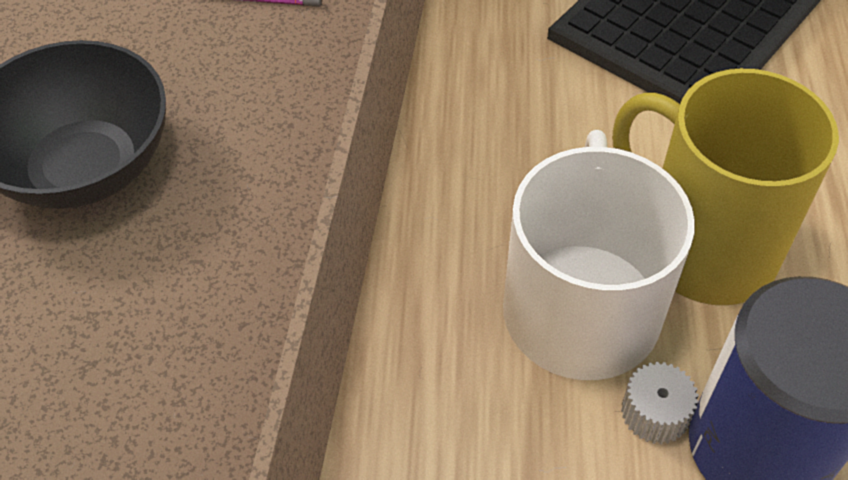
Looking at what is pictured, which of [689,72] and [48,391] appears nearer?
[48,391]

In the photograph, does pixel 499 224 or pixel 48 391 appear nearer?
pixel 48 391

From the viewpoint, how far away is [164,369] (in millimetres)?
567

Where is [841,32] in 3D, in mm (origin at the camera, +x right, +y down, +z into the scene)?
(292, -145, 725)

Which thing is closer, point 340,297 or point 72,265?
point 340,297

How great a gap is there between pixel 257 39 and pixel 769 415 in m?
0.436

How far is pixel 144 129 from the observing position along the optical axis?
65.2 cm

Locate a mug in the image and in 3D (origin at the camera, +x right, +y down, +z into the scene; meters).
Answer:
(750, 145), at (0.187, -0.054, 0.593)

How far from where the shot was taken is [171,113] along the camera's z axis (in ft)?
2.228

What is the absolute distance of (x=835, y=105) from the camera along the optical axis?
68.4 centimetres

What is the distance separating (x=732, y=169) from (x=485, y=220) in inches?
5.87

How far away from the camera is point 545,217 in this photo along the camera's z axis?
0.580 m

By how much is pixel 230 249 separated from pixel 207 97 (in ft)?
0.417

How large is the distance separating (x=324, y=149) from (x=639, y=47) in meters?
0.222

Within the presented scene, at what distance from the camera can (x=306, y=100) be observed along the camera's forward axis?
68.5cm

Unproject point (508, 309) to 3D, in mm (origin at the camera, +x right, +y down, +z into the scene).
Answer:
(47, 38, 570)

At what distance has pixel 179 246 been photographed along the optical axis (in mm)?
616

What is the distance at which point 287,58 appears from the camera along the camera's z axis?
27.90 inches
